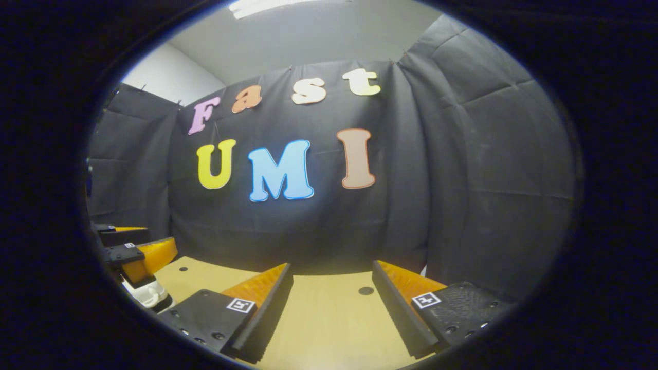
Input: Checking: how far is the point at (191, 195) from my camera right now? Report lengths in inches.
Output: roughly 30.0 in
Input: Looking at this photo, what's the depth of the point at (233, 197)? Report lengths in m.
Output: roughly 0.804 m
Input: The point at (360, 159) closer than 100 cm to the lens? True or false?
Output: true
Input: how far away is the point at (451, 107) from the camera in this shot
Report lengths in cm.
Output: roughly 53.9 cm
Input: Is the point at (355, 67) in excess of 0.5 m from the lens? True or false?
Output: true
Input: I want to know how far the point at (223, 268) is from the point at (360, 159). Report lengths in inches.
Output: roughly 37.5 in
